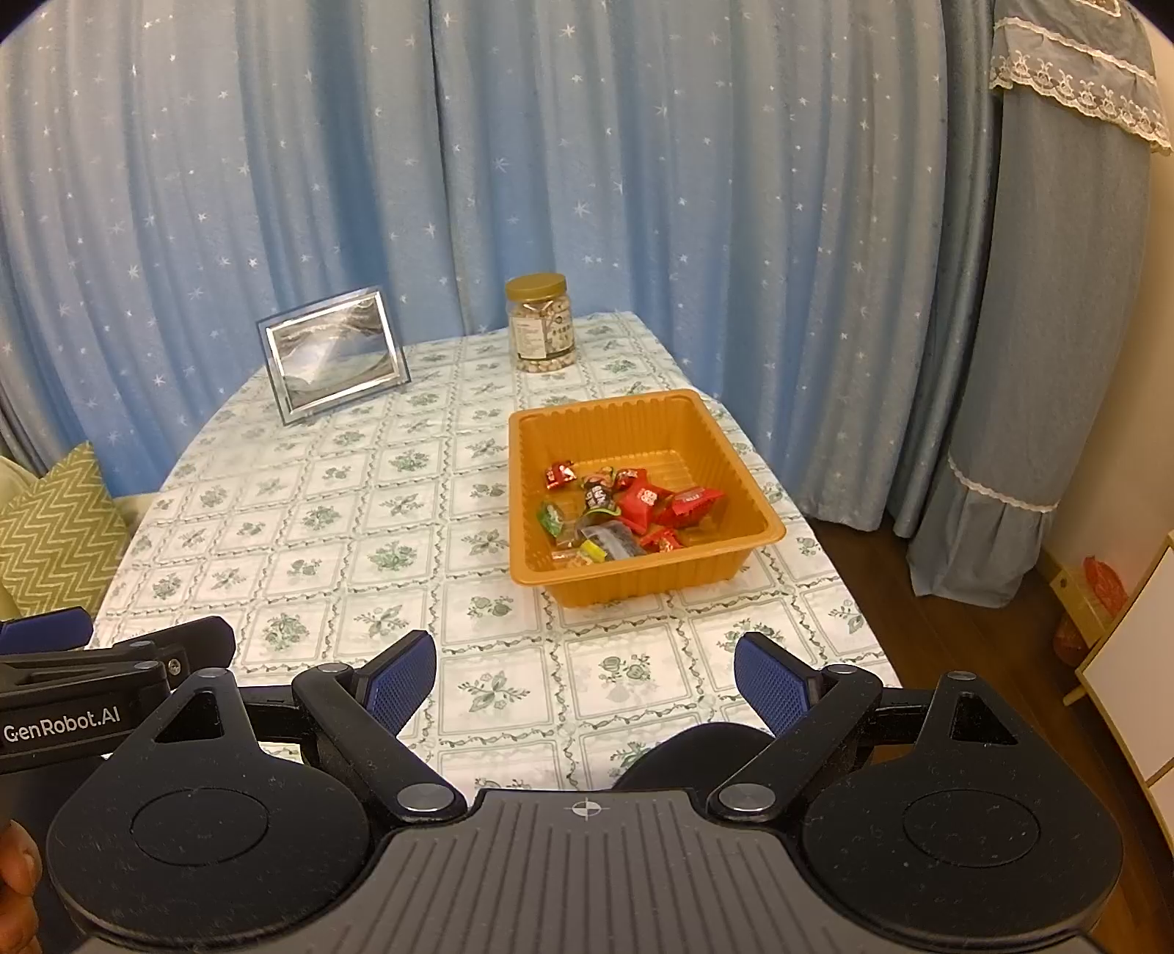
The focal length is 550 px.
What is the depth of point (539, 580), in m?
0.403
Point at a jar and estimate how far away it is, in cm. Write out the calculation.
Position in the image: (536, 299)
Opposite edges: (509, 326), (571, 318)
Apparent span = sqrt((571 - 509)^2 + (326 - 318)^2) = 63 px
True span ≈ 9.5 cm
Depth = focal length * true span / apparent span = 550 * 9.5 / 63 = 82.9 cm
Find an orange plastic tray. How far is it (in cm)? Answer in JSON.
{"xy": [666, 432], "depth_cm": 63.2}
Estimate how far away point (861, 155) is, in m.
0.967
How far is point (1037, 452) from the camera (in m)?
0.992
